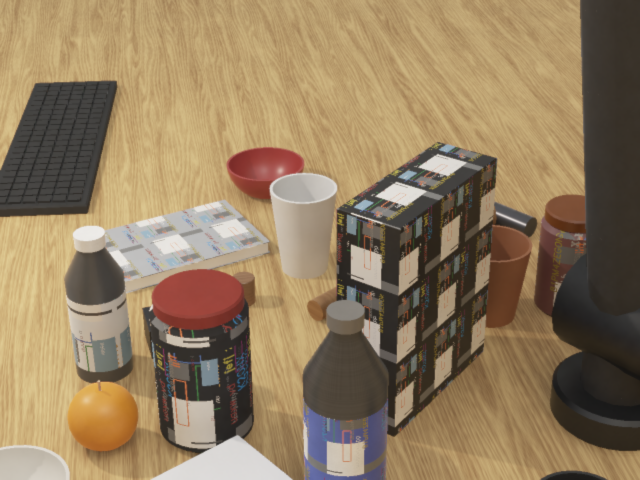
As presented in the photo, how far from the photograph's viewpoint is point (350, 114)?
5.790ft

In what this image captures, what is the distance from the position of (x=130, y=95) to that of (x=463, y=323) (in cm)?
87.6

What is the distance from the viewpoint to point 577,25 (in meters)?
2.113

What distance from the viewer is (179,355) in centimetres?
101.7

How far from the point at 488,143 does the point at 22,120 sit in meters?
0.686

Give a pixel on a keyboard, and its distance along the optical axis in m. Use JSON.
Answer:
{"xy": [57, 149], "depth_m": 1.623}

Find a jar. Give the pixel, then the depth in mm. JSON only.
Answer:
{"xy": [202, 359], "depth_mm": 1017}

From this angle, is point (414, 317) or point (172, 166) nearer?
point (414, 317)

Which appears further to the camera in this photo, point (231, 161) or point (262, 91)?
point (262, 91)

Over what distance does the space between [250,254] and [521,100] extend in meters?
0.623

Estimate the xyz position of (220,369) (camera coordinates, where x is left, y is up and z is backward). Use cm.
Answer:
(8.8, -11.5, -102.8)

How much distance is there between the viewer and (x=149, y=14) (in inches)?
86.18

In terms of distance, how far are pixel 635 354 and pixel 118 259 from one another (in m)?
0.620

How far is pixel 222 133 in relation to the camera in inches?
67.22

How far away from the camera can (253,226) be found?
142.4cm

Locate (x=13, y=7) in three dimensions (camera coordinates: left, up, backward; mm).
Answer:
(590, 447, -2233)

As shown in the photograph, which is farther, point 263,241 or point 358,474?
point 263,241

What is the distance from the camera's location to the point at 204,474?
99.1 cm

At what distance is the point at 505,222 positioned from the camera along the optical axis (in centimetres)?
143.0
